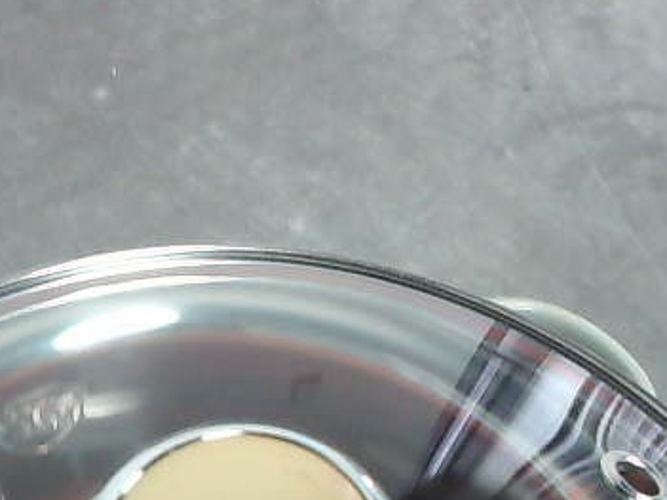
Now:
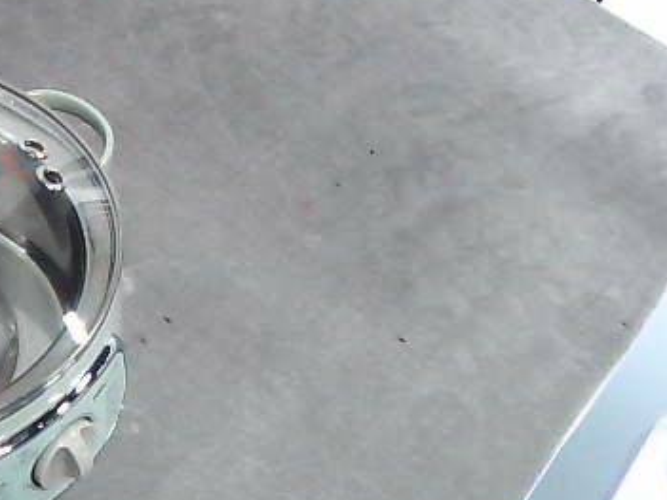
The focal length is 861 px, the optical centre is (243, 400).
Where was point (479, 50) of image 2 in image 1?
out of view
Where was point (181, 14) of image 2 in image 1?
[578, 117]
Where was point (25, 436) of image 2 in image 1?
out of view
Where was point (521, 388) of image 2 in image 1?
out of view
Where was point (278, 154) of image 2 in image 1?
out of view
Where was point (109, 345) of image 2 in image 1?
out of view
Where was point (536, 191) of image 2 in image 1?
out of view
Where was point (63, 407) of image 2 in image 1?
out of view
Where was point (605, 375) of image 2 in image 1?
out of view
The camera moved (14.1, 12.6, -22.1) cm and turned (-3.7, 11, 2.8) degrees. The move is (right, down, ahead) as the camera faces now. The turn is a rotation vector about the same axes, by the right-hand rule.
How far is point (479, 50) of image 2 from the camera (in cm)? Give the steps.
Match in image 1: out of view, so can't triangulate
Depth by eye ≈ 79.5 cm
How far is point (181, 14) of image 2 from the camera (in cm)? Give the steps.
Match in image 1: (578, 117)
Lens distortion: small
Corrected for the turn = (578, 117) rotated by (3.7, -11, -2.8) degrees = (390, 59)
Parallax in x = 390 - 181 = 209 px
Pixels from centre = 390 - 243 = 147 px
Depth = (focal length * move right - pixels from centre * move ahead) / parallax = (861 * 14.1 - 147 * (-22.1)) / 209 = (12140.1 - (-3248.7)) / 209 = 15388.8 / 209 = 73.6 cm
